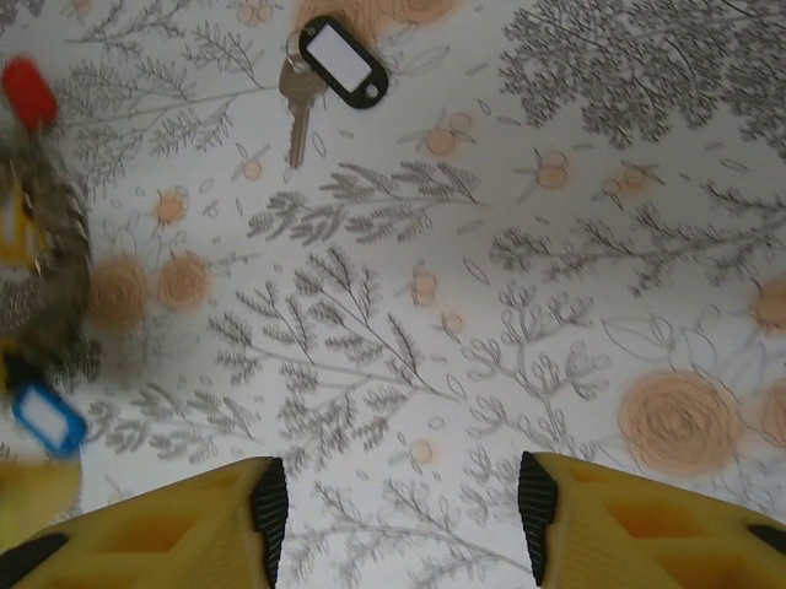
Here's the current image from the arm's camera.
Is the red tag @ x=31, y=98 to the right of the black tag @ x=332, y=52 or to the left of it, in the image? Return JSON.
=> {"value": "left"}
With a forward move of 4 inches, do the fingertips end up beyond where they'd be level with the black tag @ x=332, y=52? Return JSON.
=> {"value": false}
